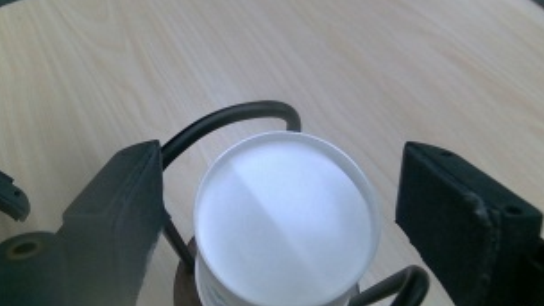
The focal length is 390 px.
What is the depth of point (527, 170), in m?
0.267
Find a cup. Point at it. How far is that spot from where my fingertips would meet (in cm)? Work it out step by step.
Where the fingertips would meet: pixel (276, 172), depth ≈ 11.2 cm
Cup: pixel (287, 228), depth ≈ 11.6 cm
Ahead = object depth − fingertip depth = 11.6 − 11.2 = 0.4 cm
Right of the fingertips ≈ 0.3 cm
Down from the fingertips ≈ 1.7 cm
Distance = √(ahead² + right² + down²) = √(0.4² + 0.3² + 1.7²) = 1.8 cm
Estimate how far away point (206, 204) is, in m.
0.121
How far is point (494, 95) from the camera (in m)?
0.298
